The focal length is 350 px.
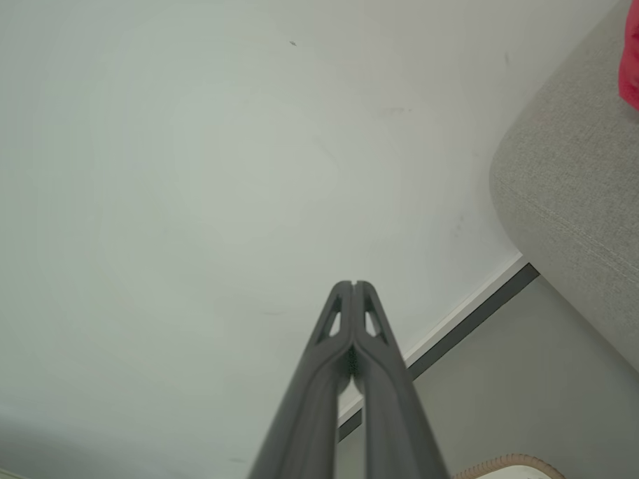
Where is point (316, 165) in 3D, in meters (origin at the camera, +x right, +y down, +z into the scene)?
(-0.005, -0.115, 0.538)

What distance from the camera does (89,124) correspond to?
531mm

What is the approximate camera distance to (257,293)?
0.656 meters

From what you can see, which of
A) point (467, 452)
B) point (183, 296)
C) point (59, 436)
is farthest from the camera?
point (59, 436)

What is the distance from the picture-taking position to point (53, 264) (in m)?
0.652

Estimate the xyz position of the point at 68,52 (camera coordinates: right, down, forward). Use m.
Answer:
(-0.340, -0.254, 0.486)

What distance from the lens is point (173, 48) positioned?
1.566ft

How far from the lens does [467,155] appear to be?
51.6cm

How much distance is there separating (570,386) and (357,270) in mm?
376

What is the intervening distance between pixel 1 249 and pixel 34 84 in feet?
1.046

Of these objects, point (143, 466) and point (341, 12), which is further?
point (143, 466)

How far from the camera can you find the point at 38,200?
0.594 meters

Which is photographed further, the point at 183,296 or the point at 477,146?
the point at 183,296

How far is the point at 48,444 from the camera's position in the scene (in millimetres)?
917

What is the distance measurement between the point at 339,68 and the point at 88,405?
0.917 m

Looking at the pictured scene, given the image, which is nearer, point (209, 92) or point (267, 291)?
point (209, 92)

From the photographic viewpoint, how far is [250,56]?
475 mm

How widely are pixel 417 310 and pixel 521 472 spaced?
33.5 cm

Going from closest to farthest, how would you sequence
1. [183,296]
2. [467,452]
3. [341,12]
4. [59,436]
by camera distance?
[341,12] → [467,452] → [183,296] → [59,436]

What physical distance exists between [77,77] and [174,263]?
0.312m

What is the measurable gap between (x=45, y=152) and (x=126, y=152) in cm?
12.7

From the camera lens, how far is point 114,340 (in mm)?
729

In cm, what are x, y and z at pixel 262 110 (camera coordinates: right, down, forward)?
(-8.1, -18.6, 50.6)
